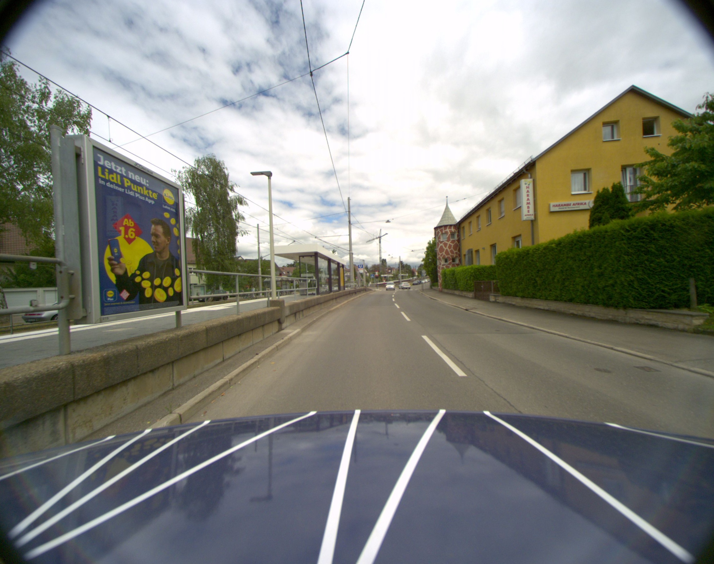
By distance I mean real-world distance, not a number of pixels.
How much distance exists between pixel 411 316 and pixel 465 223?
20.9 m

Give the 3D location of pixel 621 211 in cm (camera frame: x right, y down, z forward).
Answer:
(1138, -318, 1087)

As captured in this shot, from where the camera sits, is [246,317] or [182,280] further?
[246,317]

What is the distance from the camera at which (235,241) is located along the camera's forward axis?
24192 mm

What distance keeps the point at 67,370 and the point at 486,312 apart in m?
13.6

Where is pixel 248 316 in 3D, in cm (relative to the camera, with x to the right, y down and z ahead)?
(-283, 81, 642)

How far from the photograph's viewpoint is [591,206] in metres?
14.5

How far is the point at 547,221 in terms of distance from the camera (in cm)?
1487

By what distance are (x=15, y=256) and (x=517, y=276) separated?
52080 millimetres

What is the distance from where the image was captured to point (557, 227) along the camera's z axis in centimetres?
1482

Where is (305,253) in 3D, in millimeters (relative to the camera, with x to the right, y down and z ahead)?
(-2710, -1616, 12838)

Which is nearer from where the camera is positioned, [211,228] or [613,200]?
[613,200]

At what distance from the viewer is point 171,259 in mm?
3606

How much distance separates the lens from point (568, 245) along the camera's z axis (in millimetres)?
8969

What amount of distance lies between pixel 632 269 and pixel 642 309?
3.68 ft

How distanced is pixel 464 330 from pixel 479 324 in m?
1.69

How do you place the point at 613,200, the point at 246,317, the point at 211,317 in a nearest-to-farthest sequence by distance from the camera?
the point at 246,317
the point at 211,317
the point at 613,200

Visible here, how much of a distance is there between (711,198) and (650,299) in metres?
3.25

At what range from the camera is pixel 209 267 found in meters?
24.3

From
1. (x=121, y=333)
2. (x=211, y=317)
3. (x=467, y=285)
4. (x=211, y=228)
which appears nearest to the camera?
(x=121, y=333)

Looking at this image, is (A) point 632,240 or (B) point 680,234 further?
(A) point 632,240

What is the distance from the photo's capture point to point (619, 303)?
727 cm

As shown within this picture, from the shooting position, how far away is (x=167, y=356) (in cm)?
319
